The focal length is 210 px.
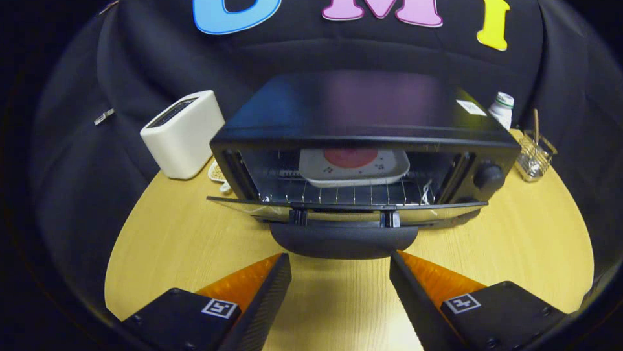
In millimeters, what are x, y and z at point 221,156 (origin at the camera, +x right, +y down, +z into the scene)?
(-95, -23, 209)

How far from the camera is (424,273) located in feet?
0.324

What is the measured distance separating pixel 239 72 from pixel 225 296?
68.8 cm

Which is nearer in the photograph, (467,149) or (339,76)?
(467,149)

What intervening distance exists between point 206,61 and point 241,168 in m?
0.582

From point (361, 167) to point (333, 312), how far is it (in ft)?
0.751

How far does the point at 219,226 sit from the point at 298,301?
19.2cm

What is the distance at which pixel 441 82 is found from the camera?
27.0 centimetres

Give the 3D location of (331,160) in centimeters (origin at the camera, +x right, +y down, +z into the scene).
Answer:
(2.8, -2.5, 30.6)

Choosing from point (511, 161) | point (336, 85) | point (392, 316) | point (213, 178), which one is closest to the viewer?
point (511, 161)

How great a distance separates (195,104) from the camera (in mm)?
405

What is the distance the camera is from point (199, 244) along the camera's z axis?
1.019 ft

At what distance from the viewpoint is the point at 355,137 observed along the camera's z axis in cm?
17.3

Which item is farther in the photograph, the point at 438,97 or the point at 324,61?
the point at 324,61

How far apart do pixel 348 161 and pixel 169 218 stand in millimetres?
382

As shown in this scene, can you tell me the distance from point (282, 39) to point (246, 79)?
0.187 metres

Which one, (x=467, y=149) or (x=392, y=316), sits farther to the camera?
(x=392, y=316)

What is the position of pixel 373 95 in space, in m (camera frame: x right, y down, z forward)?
(0.073, -0.112, 0.234)

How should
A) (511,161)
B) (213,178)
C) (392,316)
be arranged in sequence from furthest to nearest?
(213,178) > (392,316) > (511,161)

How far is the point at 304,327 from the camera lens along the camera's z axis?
7.96 inches

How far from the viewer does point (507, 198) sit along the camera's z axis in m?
0.271

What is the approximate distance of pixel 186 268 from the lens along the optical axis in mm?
278

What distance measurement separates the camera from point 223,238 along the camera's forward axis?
0.316 meters
